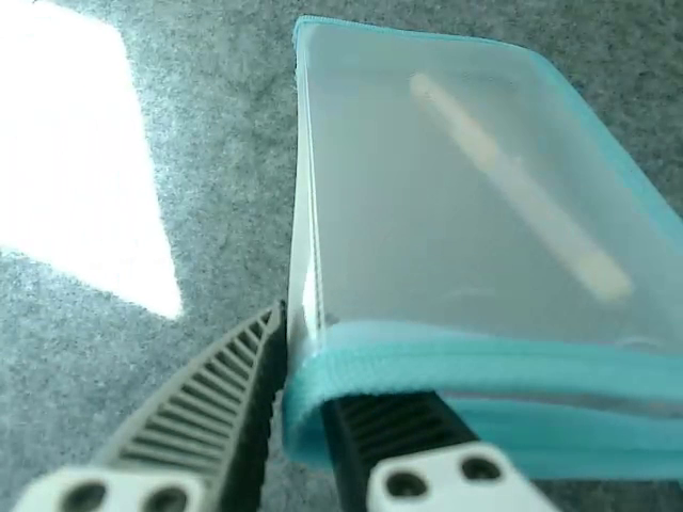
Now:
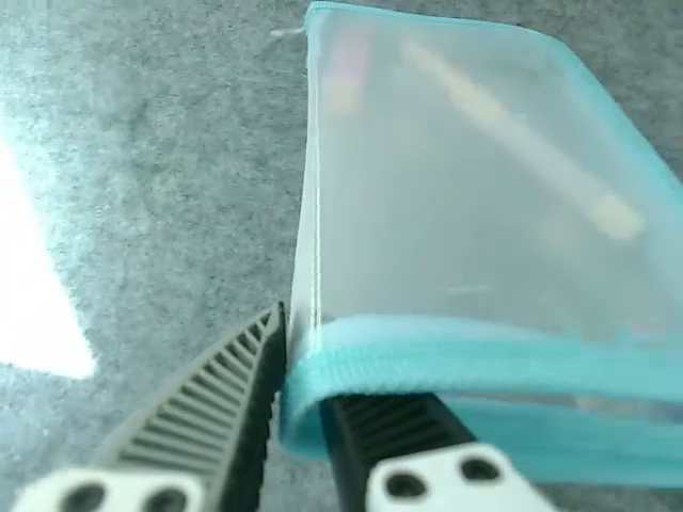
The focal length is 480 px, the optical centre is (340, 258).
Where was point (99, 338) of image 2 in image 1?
[191, 287]
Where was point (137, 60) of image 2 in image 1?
[268, 31]
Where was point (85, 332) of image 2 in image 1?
[179, 278]
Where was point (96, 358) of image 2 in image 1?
[185, 305]
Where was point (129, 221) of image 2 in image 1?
[237, 183]
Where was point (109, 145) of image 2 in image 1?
[229, 107]
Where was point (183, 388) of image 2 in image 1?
on the gripper
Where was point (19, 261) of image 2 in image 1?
[127, 199]
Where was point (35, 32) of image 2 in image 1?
out of view
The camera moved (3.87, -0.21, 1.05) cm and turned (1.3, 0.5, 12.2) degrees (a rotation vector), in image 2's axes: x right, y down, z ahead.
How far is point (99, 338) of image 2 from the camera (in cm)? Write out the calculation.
In image 1: (191, 287)
Lens distortion: small
Without the rotation = (191, 287) rotated by (-1.3, -0.5, -12.2) degrees = (197, 329)
Shift in x = 197 − 99 = 98 px
Pixels from centre = 197 − 340 = -143 px
Depth = (focal length × move right − pixels from centre × move ahead) / shift = (480 × 3.87 − (-143) × 1.05) / 98 = (1857.6 − (-150.15)) / 98 = 2007.75 / 98 = 20.5 cm
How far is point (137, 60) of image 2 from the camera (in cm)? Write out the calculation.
In image 1: (268, 31)
Lens distortion: small
Without the rotation = (268, 31) rotated by (-1.3, -0.5, -12.2) degrees = (220, 64)
Shift in x = 220 − 137 = 83 px
Pixels from centre = 220 − 340 = -120 px
Depth = (focal length × move right − pixels from centre × move ahead) / shift = (480 × 3.87 − (-120) × 1.05) / 83 = (1857.6 − (-126)) / 83 = 1983.6 / 83 = 23.9 cm
